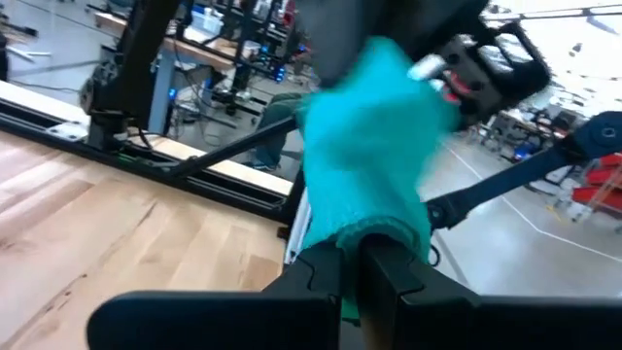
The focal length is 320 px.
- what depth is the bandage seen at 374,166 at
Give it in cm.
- ~10.8 centimeters
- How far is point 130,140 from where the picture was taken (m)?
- ~0.581 meters
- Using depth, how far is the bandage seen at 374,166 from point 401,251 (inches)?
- ~1.5 inches
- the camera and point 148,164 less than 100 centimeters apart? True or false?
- True
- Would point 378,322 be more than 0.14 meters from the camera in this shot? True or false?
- False
